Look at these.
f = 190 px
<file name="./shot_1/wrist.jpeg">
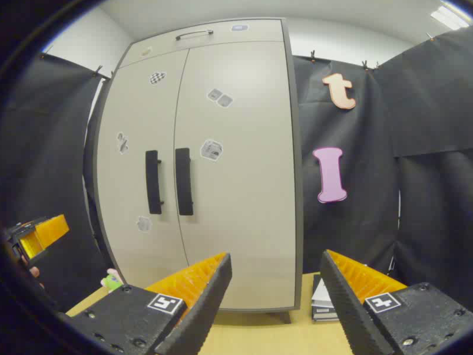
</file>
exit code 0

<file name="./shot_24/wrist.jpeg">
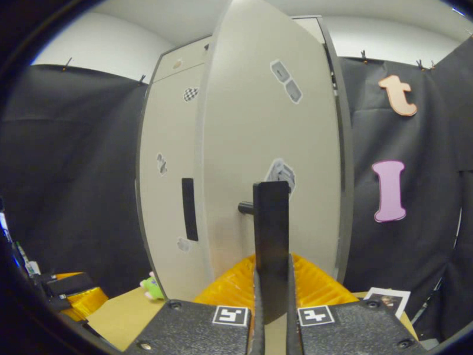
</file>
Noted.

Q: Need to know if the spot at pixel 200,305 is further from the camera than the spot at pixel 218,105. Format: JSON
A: {"result": false}
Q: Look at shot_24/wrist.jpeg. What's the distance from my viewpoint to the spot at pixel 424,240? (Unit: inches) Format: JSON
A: {"result_in": 20.7}
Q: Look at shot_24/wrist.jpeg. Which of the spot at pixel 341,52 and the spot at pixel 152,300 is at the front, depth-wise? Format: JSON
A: {"result": "spot at pixel 152,300"}
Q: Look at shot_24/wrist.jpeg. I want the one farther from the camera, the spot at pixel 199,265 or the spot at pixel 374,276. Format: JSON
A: {"result": "spot at pixel 374,276"}
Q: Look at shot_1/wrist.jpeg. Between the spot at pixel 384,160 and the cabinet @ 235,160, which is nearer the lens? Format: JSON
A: {"result": "cabinet @ 235,160"}
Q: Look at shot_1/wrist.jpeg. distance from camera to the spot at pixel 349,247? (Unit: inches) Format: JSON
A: {"result_in": 34.1}
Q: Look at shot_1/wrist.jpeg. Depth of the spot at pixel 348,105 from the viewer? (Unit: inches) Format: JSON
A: {"result_in": 34.6}
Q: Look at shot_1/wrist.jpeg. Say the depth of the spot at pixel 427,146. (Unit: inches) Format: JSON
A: {"result_in": 21.8}
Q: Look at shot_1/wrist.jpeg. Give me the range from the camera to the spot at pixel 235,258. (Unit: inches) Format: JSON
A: {"result_in": 16.0}
